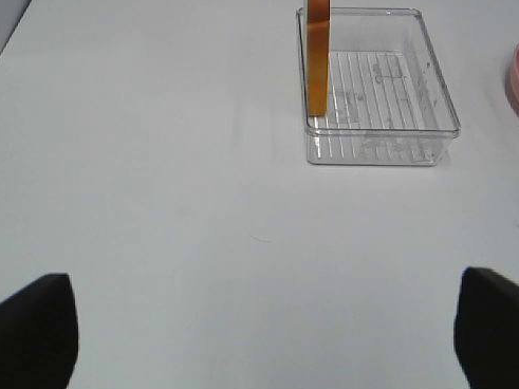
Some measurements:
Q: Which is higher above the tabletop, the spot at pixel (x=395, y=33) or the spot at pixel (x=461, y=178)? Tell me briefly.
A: It's the spot at pixel (x=395, y=33).
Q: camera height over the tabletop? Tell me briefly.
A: The camera is at 355 mm.
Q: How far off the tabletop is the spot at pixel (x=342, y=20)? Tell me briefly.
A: It's 35 mm up.
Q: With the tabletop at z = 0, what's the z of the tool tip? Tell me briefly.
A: The drop is 244 mm.
